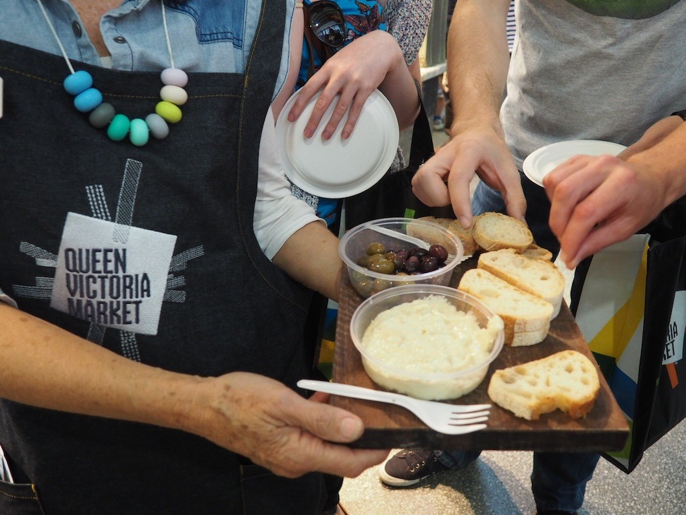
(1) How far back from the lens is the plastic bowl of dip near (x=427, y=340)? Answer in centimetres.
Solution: 73.9 cm.
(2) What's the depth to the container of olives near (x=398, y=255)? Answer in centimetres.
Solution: 85.2 cm.
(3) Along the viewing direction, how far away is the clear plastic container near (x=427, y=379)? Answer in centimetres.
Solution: 69.0 cm.
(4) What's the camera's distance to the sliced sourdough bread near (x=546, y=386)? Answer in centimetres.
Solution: 68.9 cm.
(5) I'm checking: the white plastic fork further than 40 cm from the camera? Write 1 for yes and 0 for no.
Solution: 1
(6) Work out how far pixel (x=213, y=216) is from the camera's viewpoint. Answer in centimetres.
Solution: 78.2 cm.
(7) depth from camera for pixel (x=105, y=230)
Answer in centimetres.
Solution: 73.0 cm.
